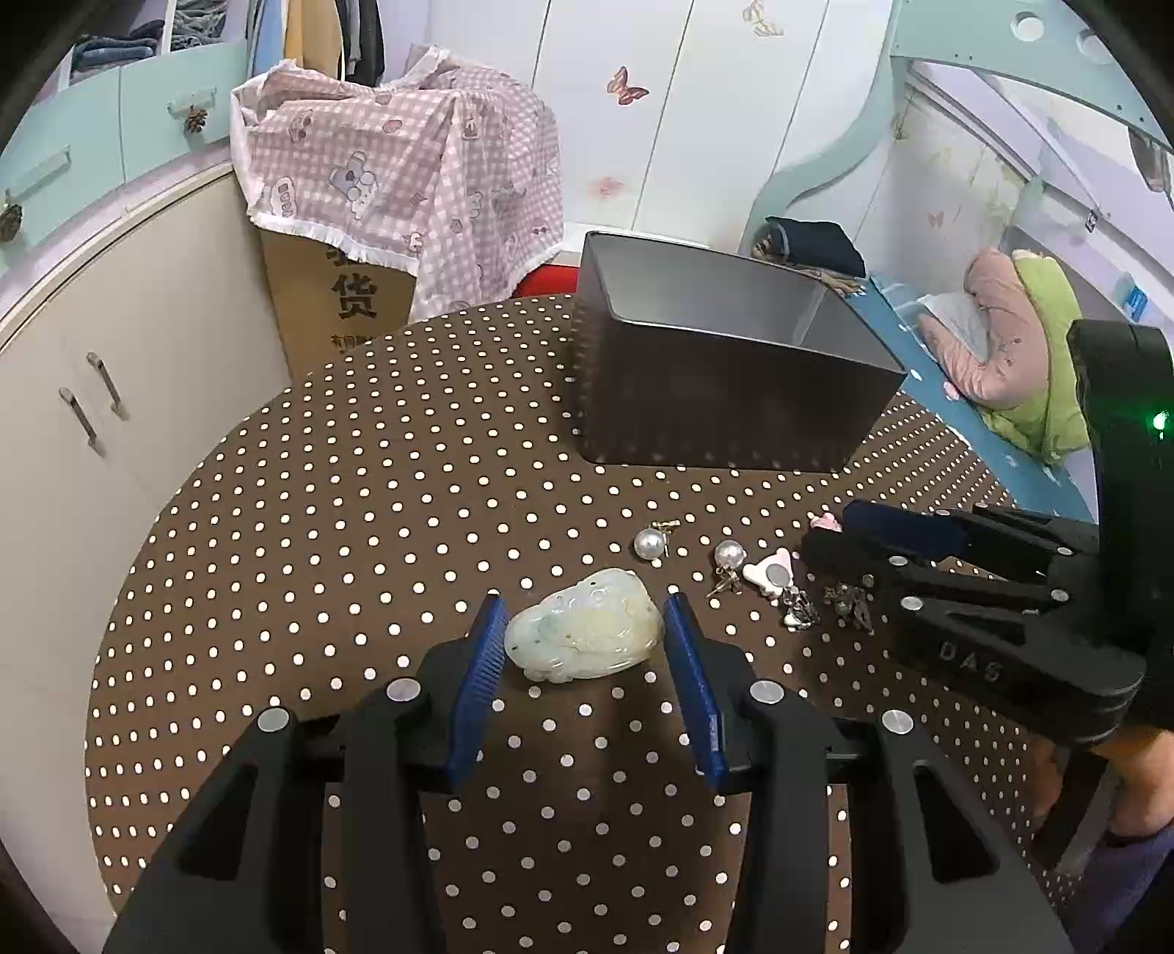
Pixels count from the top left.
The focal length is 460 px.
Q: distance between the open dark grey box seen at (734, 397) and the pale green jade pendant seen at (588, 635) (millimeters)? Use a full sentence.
Measured point to point, the open dark grey box and the pale green jade pendant are 108 mm apart.

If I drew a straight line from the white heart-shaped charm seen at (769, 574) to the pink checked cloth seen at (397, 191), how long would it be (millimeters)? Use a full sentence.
The distance separating the white heart-shaped charm and the pink checked cloth is roughly 735 mm.

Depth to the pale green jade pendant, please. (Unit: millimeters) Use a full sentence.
The pale green jade pendant has a depth from the camera of 117 mm.

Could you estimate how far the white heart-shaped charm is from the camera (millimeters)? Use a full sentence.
The distance between the lens and the white heart-shaped charm is 160 mm.

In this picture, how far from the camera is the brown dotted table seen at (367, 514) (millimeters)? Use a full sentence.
The brown dotted table sits 158 mm from the camera.

